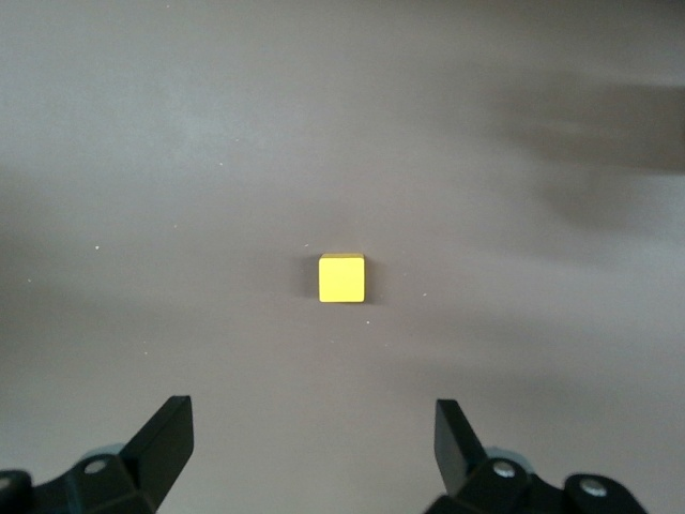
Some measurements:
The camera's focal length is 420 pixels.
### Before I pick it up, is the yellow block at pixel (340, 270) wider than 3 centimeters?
yes

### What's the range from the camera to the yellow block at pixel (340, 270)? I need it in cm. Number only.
46.1

